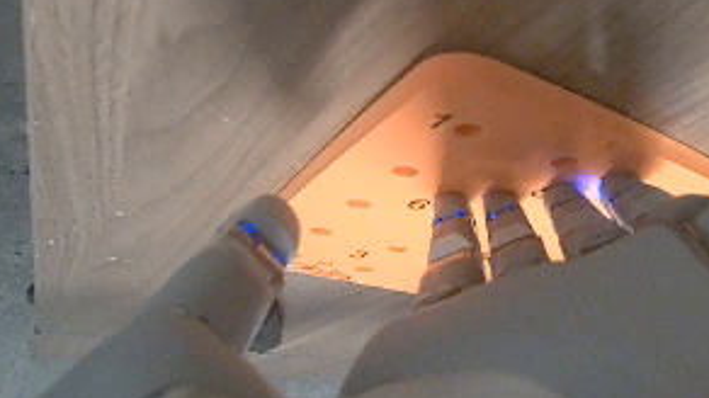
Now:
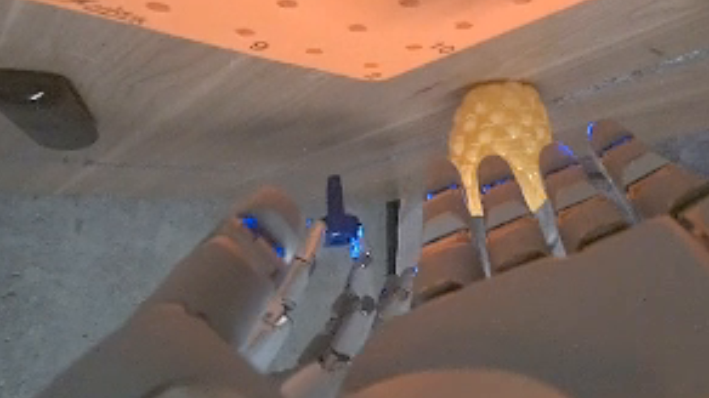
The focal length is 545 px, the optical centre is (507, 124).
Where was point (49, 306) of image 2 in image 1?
out of view
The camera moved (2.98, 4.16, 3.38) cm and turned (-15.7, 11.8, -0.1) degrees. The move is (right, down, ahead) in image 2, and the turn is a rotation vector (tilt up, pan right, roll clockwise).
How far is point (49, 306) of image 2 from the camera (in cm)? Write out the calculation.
Match in image 1: out of view, so can't triangulate
Estimated depth ≈ 71.3 cm
